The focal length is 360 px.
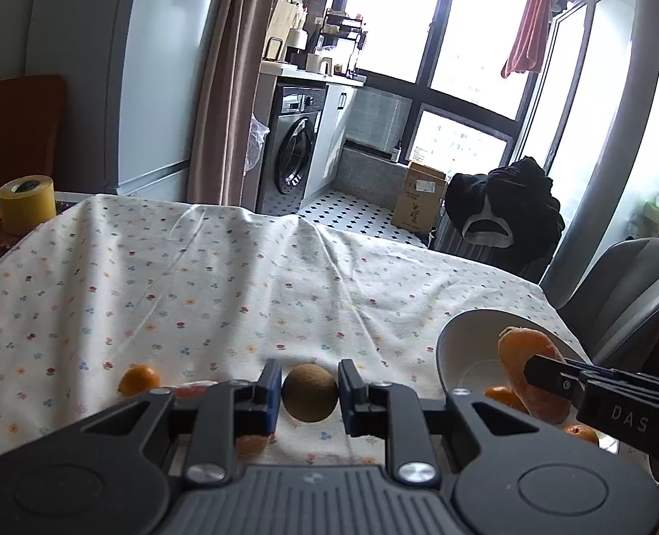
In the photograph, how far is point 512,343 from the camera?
0.212 meters

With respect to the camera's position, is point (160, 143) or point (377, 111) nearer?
point (160, 143)

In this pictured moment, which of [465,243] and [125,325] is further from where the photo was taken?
[465,243]

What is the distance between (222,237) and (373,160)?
2.445 metres

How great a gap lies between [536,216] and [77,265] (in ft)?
4.013

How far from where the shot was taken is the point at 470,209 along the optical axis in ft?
3.815

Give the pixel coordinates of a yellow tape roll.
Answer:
(27, 203)

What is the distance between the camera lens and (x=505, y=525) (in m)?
0.042

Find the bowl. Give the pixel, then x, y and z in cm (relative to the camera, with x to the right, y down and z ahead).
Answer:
[453,351], at (10.9, 7.2, 29.6)

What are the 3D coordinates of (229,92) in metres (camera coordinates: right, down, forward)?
(-0.312, -0.566, 1.030)

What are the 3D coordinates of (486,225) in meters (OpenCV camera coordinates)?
(0.537, -0.145, 1.145)

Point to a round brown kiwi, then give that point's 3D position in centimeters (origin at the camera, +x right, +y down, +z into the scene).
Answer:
(309, 392), at (-0.7, 4.7, 12.9)

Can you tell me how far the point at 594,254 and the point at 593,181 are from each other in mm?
263

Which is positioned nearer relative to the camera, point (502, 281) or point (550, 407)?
point (550, 407)

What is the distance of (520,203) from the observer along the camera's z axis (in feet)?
3.511

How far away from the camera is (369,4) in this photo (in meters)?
2.258

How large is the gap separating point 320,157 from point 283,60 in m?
0.722

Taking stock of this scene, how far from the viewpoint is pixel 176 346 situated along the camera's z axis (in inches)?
10.12

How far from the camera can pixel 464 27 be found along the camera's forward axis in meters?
2.096

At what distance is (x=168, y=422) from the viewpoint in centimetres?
8.1
